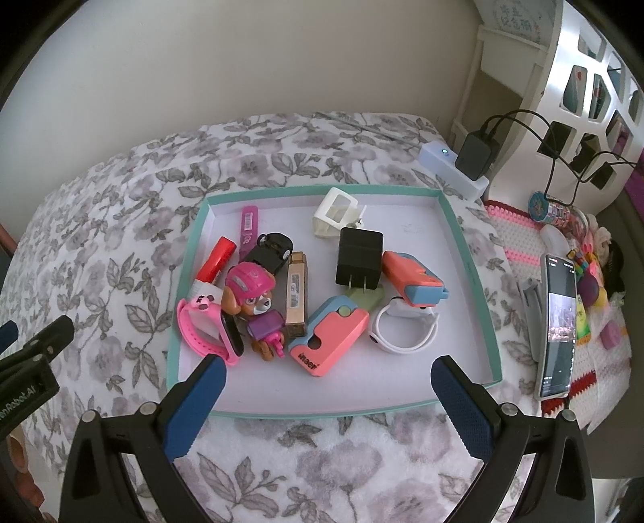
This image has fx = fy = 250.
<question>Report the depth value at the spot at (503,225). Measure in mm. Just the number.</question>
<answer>306</answer>
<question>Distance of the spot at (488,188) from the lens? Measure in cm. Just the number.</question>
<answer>31.1</answer>
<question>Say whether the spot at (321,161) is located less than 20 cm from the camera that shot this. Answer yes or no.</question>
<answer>no</answer>
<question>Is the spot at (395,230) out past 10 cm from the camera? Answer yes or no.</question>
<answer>yes</answer>
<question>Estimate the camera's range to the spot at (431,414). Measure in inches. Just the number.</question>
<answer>7.2</answer>
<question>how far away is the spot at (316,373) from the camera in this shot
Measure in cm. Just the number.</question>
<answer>18.4</answer>
